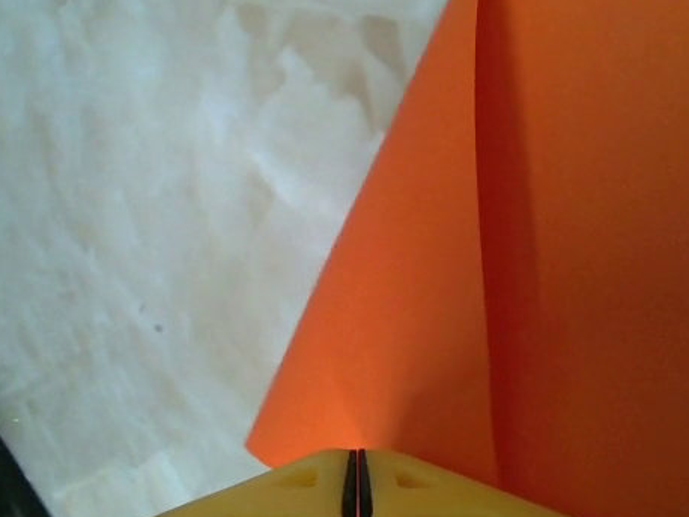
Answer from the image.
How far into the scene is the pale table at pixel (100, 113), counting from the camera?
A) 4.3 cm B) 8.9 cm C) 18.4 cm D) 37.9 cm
C
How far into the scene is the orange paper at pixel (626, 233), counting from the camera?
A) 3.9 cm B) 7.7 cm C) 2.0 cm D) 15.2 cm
B
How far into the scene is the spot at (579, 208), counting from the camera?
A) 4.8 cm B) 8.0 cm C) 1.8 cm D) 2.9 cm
B
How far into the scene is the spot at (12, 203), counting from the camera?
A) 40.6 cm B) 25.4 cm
B
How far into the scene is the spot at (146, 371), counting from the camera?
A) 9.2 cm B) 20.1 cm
B
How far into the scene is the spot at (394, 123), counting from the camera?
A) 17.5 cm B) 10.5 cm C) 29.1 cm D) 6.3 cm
B
